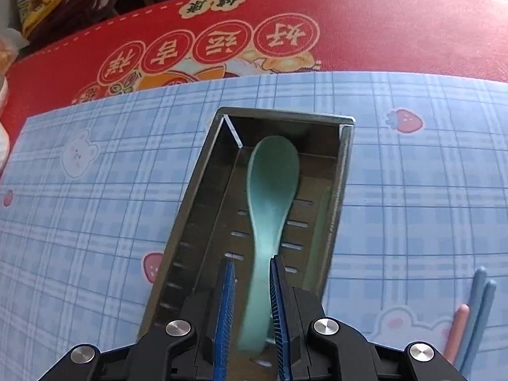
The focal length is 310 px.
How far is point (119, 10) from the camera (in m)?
0.735
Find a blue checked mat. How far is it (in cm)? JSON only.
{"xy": [80, 264], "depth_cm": 24.2}
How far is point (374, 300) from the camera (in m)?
0.174
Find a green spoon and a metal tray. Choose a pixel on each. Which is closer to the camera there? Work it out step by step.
Green spoon: at (272, 184), depth ≈ 21.7 cm
Metal tray: at (185, 224), depth ≈ 18.6 cm
Depths: 18.6 < 21.7
Closer: metal tray
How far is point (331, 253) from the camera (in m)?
0.157
